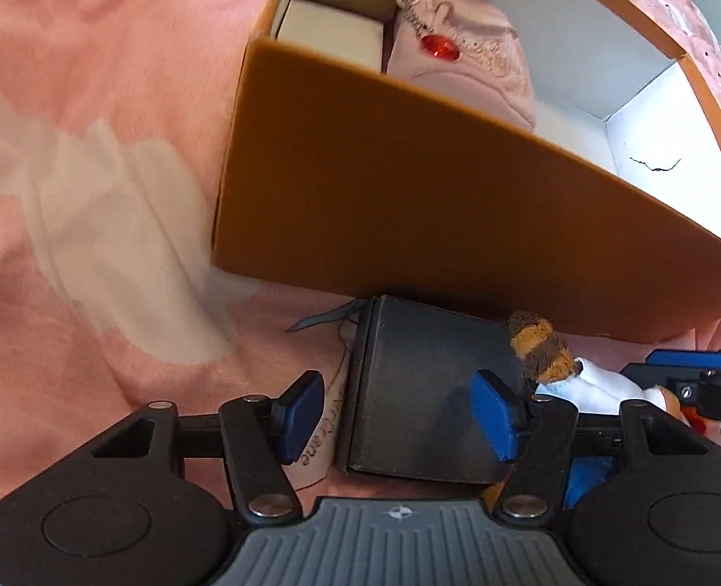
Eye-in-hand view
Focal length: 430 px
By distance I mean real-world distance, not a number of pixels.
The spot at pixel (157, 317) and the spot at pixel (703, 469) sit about 15.8 centimetres from each other.
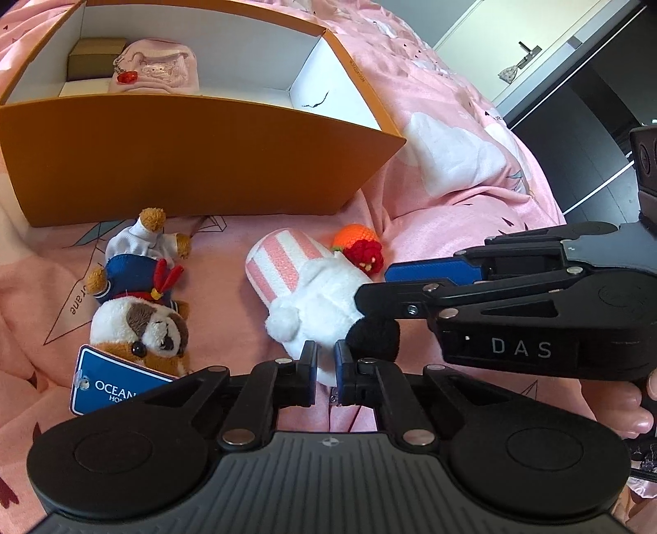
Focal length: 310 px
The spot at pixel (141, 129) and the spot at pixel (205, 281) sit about 11.9 centimetres from each other.
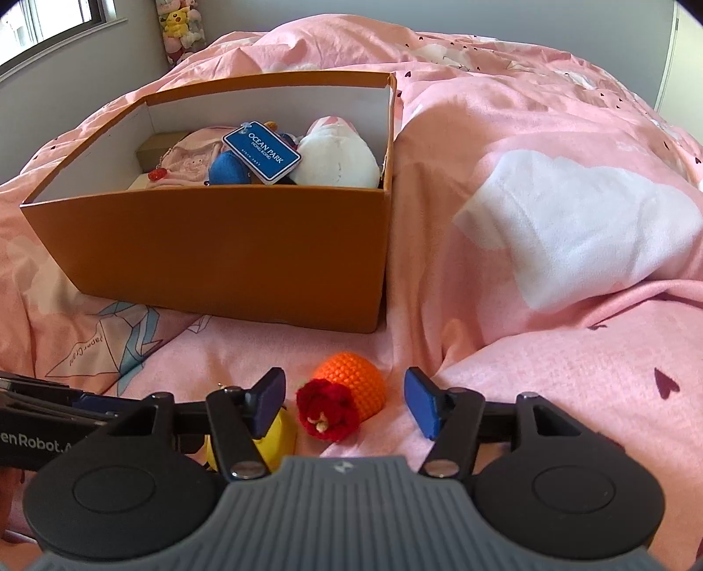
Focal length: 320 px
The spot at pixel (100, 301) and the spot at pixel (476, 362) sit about 31.0 centimetres from each other.
